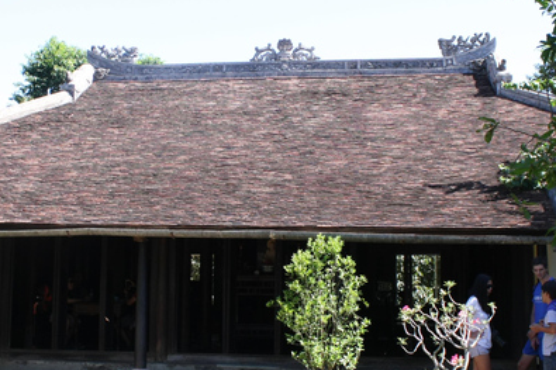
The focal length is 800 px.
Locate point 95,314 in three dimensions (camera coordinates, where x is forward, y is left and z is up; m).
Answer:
(13.17, 3.05, -2.16)

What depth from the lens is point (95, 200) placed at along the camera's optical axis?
11.0m

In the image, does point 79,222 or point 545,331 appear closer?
point 545,331

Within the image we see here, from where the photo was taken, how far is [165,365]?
11.0 meters

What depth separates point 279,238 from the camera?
999 cm

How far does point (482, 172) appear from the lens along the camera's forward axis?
37.2 ft

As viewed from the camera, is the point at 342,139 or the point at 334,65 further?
the point at 334,65

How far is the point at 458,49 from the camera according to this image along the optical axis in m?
15.7

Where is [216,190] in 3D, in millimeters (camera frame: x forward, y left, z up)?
(11200, 875, -80)

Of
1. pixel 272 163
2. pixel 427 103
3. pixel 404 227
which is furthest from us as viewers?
pixel 427 103

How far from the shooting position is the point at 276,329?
1140 centimetres

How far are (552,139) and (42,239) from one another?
948 cm

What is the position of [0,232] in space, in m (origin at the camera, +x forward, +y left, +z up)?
(10.45, 3.67, -0.63)

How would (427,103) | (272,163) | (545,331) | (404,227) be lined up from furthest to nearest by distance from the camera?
1. (427,103)
2. (272,163)
3. (404,227)
4. (545,331)

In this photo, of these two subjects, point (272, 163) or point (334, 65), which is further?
point (334, 65)

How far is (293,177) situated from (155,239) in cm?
218

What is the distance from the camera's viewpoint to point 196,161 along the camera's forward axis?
12.4 metres

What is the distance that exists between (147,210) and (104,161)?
2.38m

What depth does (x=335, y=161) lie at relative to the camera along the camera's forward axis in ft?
39.9

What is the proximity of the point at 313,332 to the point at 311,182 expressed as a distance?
282 centimetres

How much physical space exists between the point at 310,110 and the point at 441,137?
8.69ft

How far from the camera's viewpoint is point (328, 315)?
908 cm

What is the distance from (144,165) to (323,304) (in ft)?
14.9
